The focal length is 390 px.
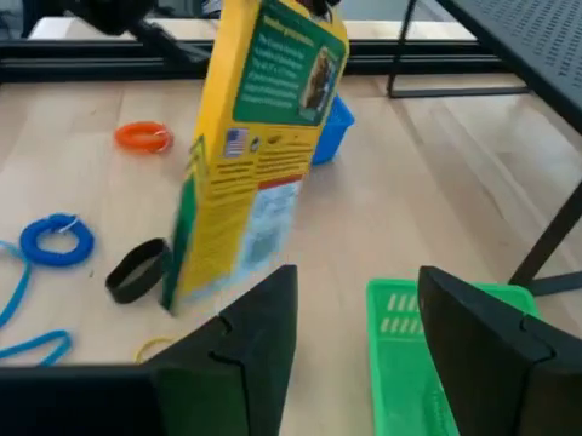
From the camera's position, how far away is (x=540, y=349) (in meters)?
0.060

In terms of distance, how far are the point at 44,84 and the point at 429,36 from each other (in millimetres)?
581

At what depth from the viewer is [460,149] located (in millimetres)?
449

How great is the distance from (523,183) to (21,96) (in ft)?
1.911

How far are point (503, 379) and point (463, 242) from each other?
31.6cm

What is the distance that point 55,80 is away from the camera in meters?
0.504

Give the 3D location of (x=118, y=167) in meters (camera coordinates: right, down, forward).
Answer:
(-0.170, -0.050, 0.405)

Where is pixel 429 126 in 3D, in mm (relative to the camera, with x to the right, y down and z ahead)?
(174, -115, 479)

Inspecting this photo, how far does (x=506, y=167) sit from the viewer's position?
0.430m

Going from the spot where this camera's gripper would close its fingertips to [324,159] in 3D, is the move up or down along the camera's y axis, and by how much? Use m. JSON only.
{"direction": "up", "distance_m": 0.080}

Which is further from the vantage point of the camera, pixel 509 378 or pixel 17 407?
pixel 509 378

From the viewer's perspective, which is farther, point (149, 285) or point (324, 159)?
point (324, 159)

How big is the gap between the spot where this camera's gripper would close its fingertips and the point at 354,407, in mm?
186

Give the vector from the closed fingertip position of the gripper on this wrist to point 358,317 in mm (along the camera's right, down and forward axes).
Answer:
(32, 59, 193)

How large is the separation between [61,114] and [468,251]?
45.8 centimetres

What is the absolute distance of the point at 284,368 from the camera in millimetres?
87

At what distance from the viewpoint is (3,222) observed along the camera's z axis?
35.5 cm

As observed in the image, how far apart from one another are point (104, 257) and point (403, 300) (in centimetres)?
23.8

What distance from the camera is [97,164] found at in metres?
0.408

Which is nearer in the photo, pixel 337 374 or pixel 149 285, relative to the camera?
pixel 337 374

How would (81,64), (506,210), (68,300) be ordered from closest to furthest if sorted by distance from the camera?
(68,300)
(506,210)
(81,64)

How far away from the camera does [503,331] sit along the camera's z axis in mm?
66

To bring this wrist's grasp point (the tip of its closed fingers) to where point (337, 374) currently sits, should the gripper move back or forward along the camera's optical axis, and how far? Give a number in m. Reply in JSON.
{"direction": "forward", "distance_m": 0.164}

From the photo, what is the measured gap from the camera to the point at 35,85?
19.68 inches

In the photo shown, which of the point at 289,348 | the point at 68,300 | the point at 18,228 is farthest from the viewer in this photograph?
the point at 18,228

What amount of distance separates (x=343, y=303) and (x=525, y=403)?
25.5 centimetres

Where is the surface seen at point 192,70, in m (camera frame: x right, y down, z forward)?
(-0.126, -0.191, 0.520)
